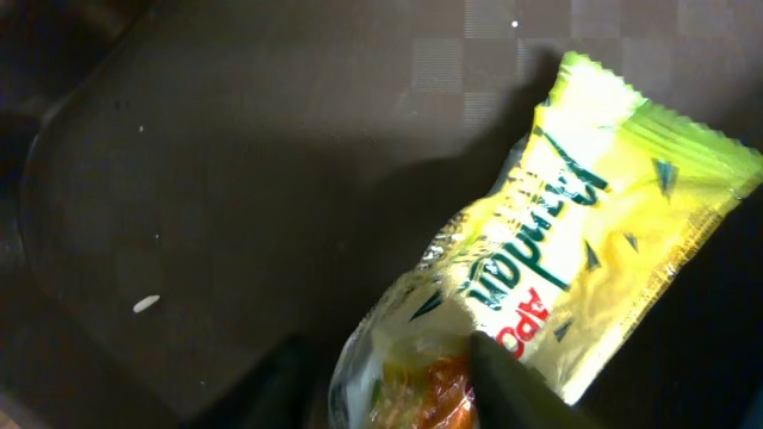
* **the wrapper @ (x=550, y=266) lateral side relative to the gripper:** Right.
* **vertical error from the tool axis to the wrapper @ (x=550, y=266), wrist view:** 0.028 m up.
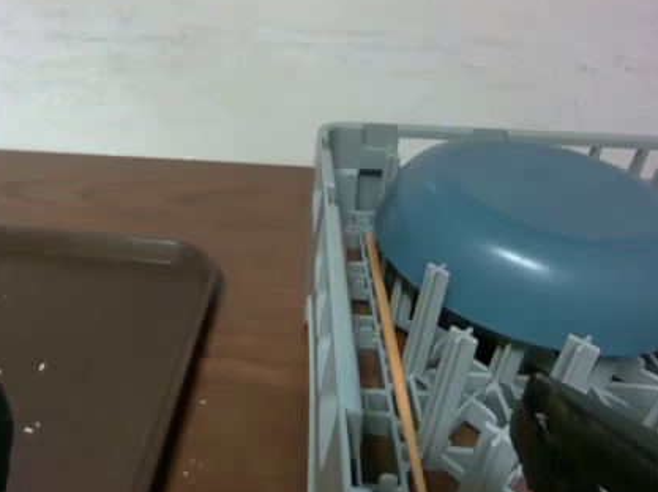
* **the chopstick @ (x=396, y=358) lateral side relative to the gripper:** Right.
